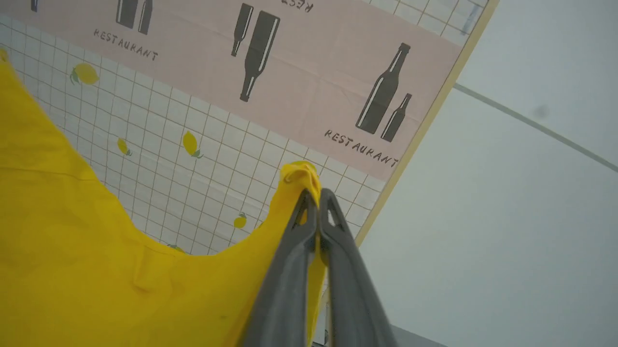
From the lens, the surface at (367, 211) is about 0.557 metres away.
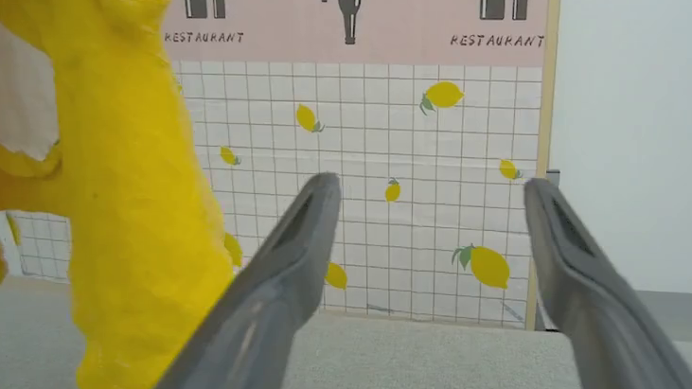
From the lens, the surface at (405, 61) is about 0.871 metres away.
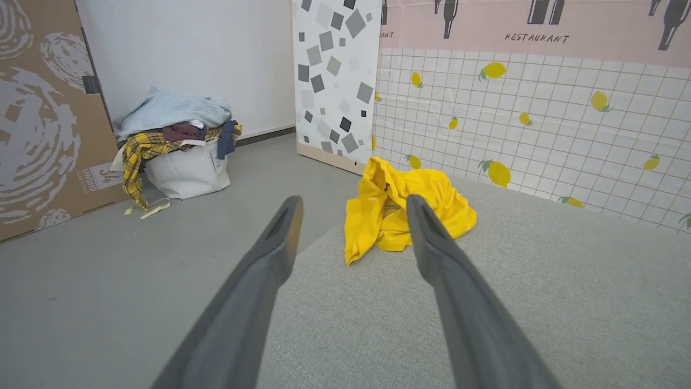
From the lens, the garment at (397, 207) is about 0.371 metres away.
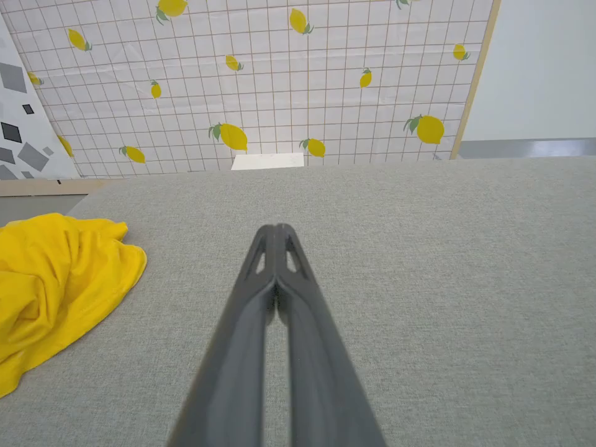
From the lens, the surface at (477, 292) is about 0.261 metres away.
